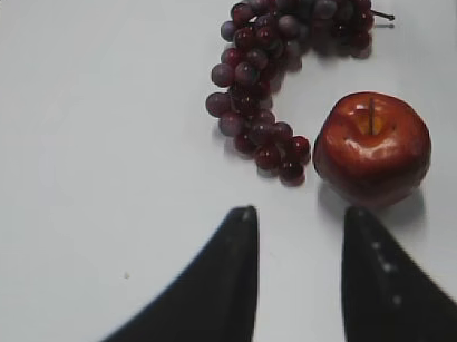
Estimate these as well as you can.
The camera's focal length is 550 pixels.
### Is the dark red apple right of the gripper or left of it?
right

### How far should the hand move laterally to line up with the grape at 216,100, in millimeters? Roughly is fine.
left 57

### how far in front of the tool tip is the grape at 216,100, along the approach
Use millimeters. Roughly is fine. Just the number.
275

### how far till the fingertips are even with the dark red apple
Use millimeters. Roughly is fine. Just the number.
195

